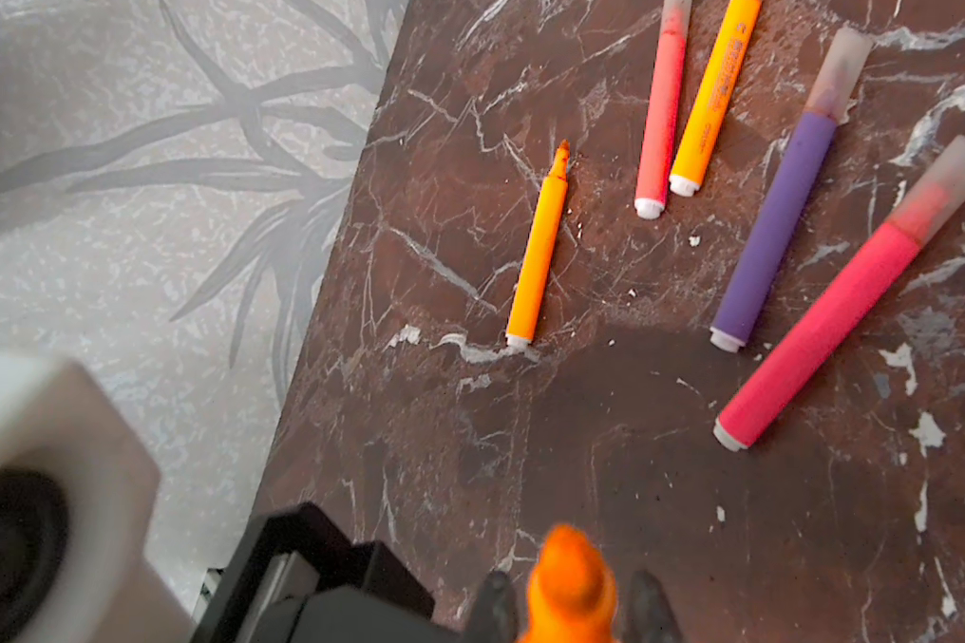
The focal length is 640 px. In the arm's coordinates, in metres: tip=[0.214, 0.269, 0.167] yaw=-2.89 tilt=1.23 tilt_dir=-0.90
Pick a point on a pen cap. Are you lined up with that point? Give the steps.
Pen cap: pixel (961, 167)
Going straight down, the gripper lands at: (554, 600)
Offset right in the image ~ 0.042 m
Offset up in the image ~ 0.124 m
Image right, in the arm's axes = (cos(yaw), sin(yaw)) = (cos(-2.89), sin(-2.89)) = (-0.969, -0.249)
Image up, in the arm's axes = (-sin(yaw), cos(yaw)) = (0.249, -0.969)
Move = offset right * image right + offset up * image up = 0.042 * (-0.969, -0.249) + 0.124 * (0.249, -0.969) = (-0.010, -0.131) m
New position = tip + move = (0.214, 0.269) + (-0.010, -0.131) = (0.204, 0.138) m
Distance to move = sqrt((-0.010)**2 + (-0.131)**2) = 0.131 m
Lined up (within 0.02 m)? 0.131 >= 0.02, so no
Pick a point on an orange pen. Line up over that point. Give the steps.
Orange pen: pixel (550, 207)
Going straight down, the gripper lands at: (554, 600)
Offset right in the image ~ -0.160 m
Offset up in the image ~ 0.212 m
Image right, in the arm's axes = (cos(yaw), sin(yaw)) = (cos(-2.89), sin(-2.89)) = (-0.969, -0.249)
Image up, in the arm's axes = (-sin(yaw), cos(yaw)) = (0.249, -0.969)
Move = offset right * image right + offset up * image up = -0.160 * (-0.969, -0.249) + 0.212 * (0.249, -0.969) = (0.208, -0.166) m
New position = tip + move = (0.214, 0.269) + (0.208, -0.166) = (0.422, 0.103) m
Distance to move = sqrt(0.208**2 + (-0.166)**2) = 0.266 m
Already lined up (within 0.02 m)? 0.266 >= 0.02, so no
